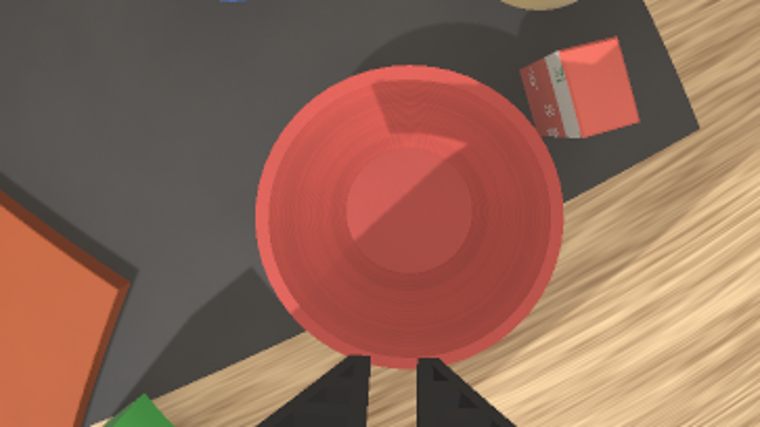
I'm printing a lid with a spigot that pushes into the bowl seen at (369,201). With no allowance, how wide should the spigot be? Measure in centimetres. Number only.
9.1

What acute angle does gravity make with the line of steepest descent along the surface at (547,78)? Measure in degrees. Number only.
0

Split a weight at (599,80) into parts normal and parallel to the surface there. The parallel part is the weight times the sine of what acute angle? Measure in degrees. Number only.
0

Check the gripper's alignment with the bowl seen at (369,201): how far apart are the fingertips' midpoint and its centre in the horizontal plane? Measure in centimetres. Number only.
1.9

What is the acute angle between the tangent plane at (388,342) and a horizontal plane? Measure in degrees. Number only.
51

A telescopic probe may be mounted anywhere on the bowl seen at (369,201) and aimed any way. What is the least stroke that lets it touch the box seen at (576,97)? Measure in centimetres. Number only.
0.6

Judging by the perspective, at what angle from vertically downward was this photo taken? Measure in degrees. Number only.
9

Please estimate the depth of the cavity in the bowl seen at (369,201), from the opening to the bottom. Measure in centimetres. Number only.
2.6

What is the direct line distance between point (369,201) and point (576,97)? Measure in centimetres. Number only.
8.5

